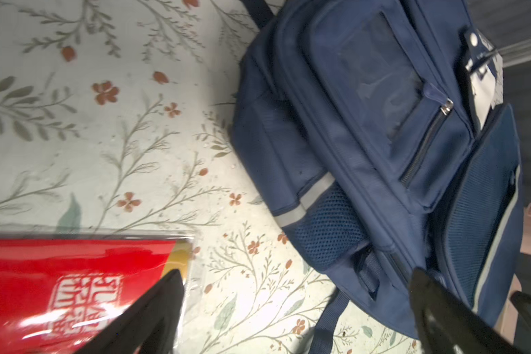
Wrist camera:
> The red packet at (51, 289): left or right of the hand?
left
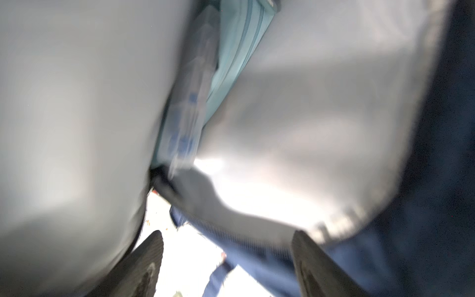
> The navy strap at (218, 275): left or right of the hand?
left
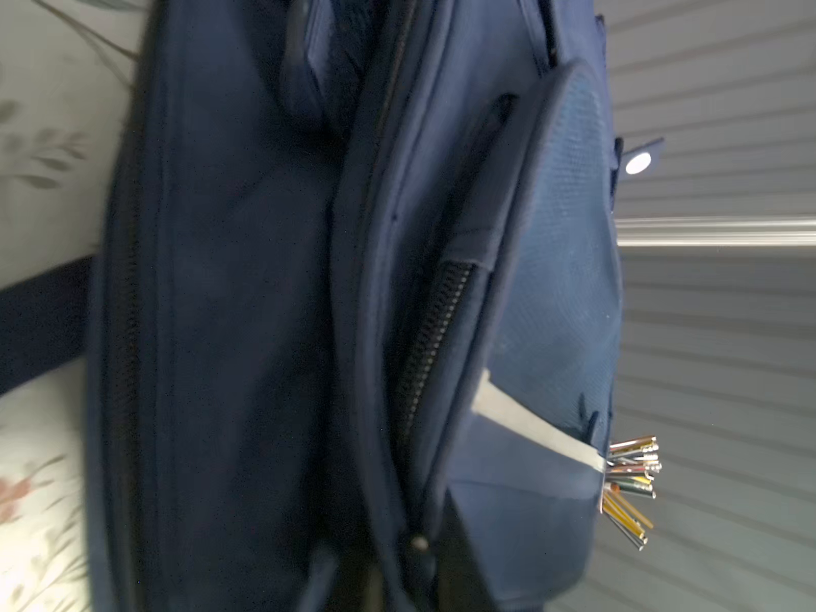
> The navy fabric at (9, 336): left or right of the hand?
left
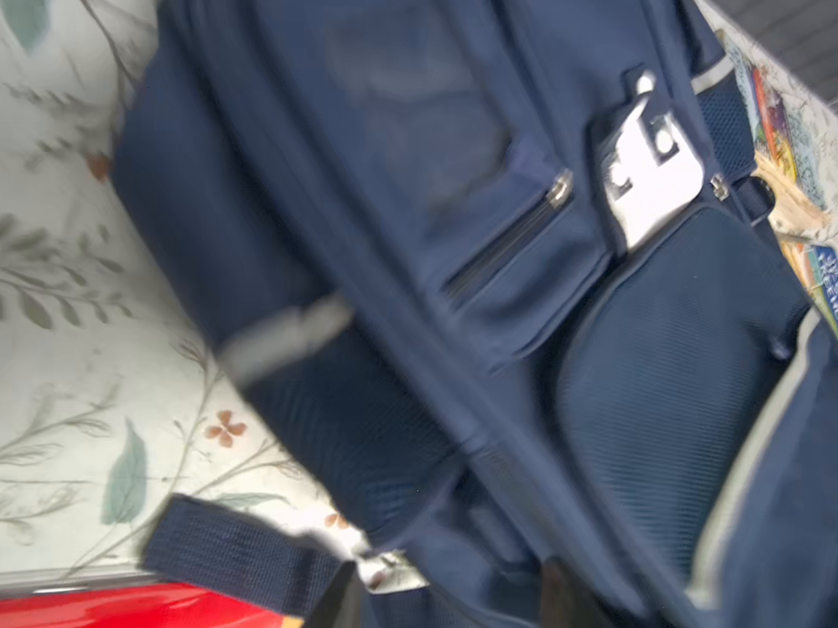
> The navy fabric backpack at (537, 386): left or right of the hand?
right
